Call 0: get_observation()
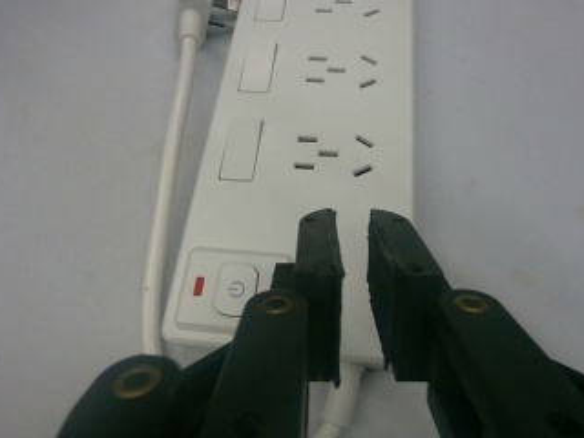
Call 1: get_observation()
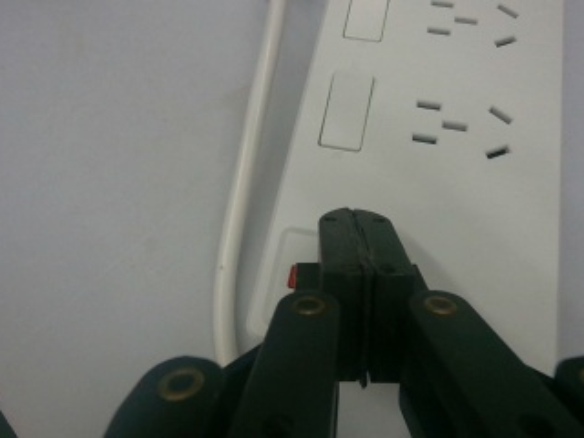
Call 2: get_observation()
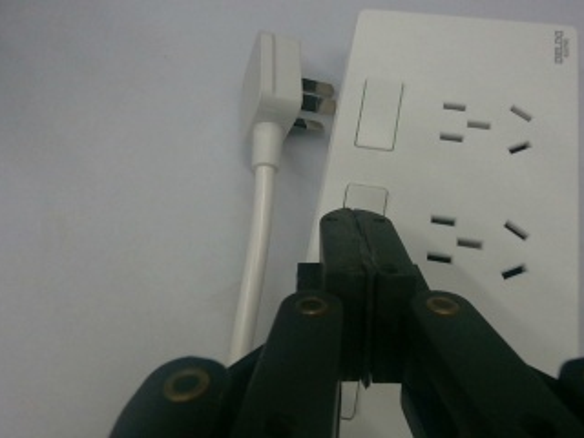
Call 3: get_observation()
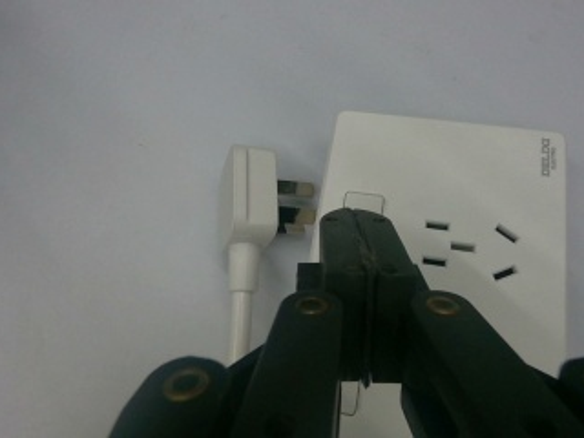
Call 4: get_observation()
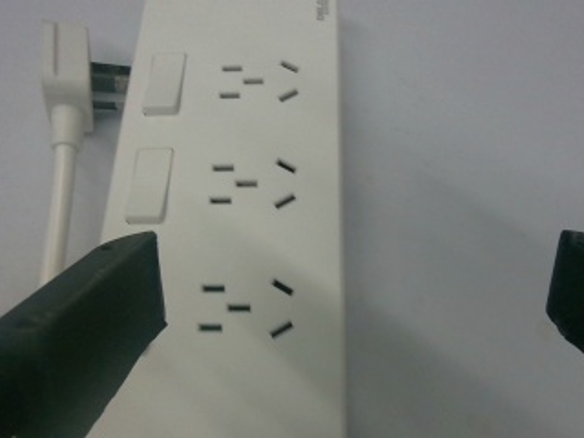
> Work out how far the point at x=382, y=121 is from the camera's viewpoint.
6.8 in.
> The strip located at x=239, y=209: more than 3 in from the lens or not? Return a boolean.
True
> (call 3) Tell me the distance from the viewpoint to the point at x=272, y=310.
6.2 in.
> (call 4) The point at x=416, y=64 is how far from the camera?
7.1 in.
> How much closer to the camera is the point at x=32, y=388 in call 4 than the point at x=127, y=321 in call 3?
4.3 in.
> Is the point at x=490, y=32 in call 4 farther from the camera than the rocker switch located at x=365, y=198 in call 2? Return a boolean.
True
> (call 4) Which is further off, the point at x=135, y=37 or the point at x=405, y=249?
The point at x=135, y=37.
